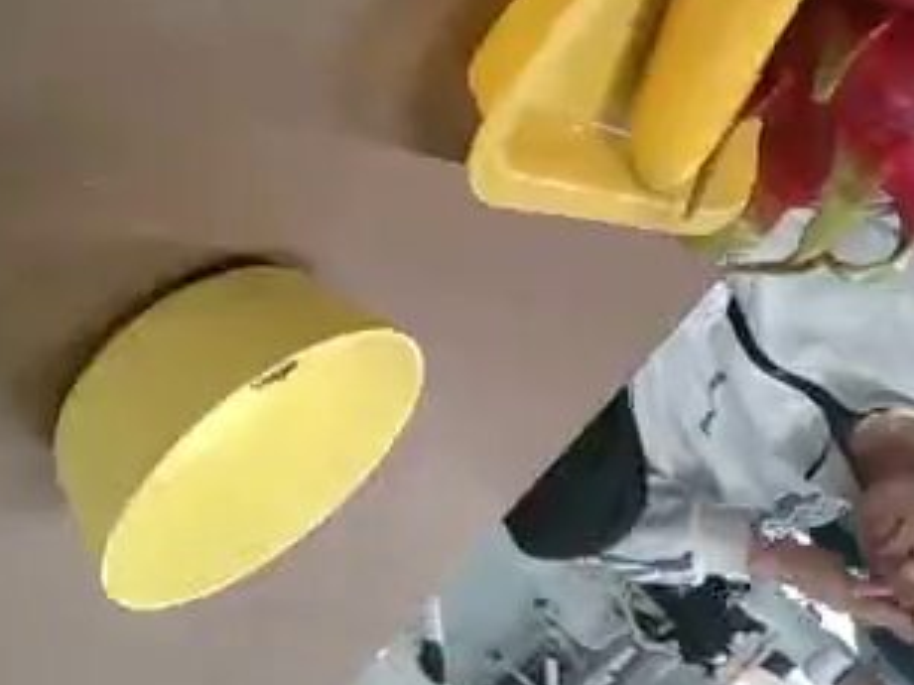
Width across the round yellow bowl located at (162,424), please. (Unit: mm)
Around 100 millimeters.
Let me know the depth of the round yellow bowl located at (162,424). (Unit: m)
Around 0.304 meters.
